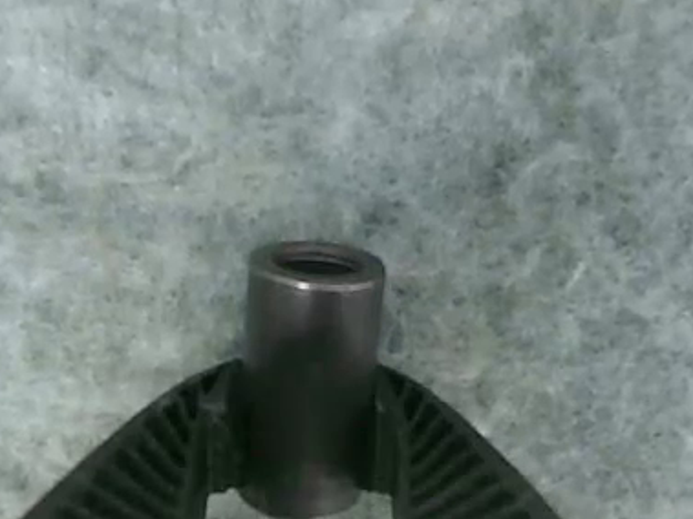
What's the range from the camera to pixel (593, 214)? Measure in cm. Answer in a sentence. As far as I can tell, pixel (593, 214) is 13.7 cm from the camera.
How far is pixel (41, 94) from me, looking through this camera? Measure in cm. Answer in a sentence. The camera is separated from pixel (41, 94) by 12.4 cm.
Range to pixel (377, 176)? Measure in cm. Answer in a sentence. The distance from the camera to pixel (377, 176) is 13.1 cm.
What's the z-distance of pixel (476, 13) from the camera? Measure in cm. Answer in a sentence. The estimated depth of pixel (476, 13) from the camera is 13.0 cm.
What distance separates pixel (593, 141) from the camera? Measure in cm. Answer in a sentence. Along the camera's viewing axis, pixel (593, 141) is 13.5 cm out.
